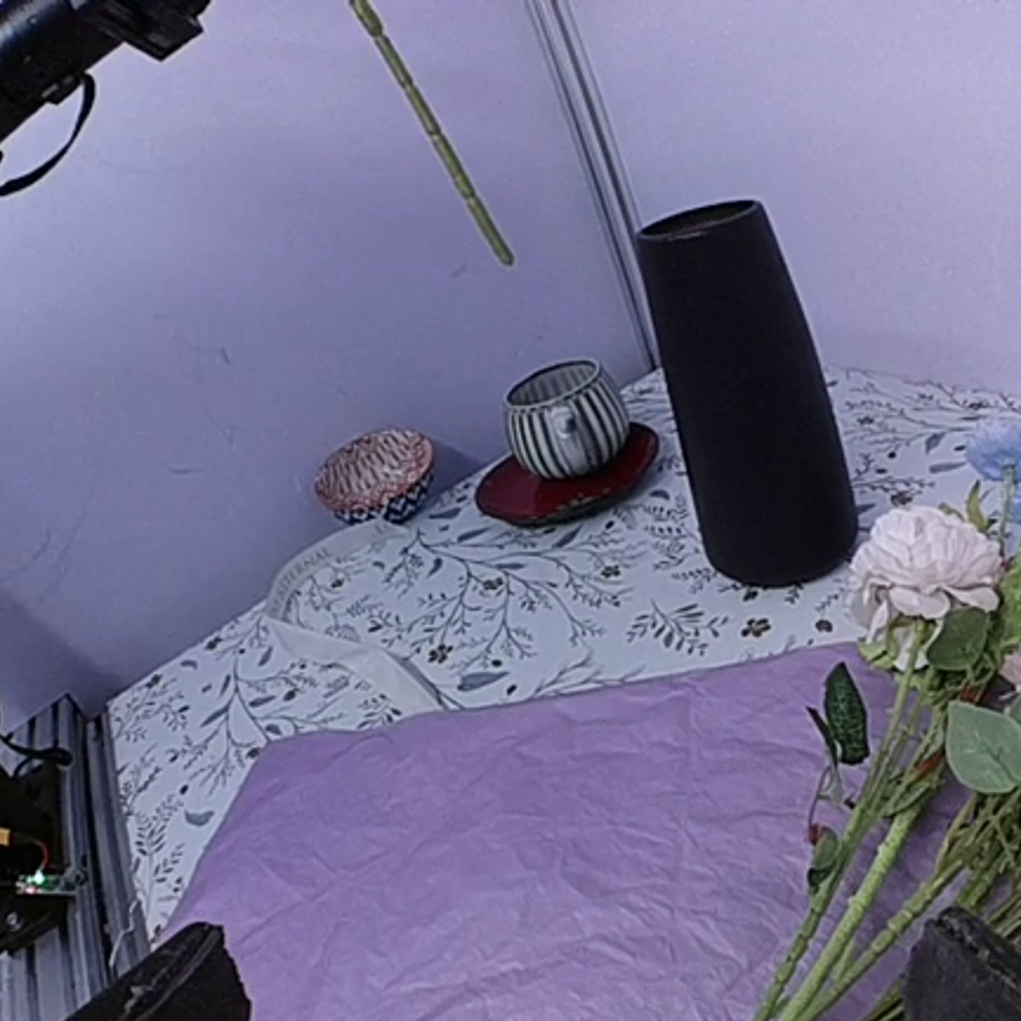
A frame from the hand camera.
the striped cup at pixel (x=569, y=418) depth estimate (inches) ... 23.3
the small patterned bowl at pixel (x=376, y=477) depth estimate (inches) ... 28.5
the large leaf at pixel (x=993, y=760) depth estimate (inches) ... 9.9
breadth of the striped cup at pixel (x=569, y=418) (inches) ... 3.7
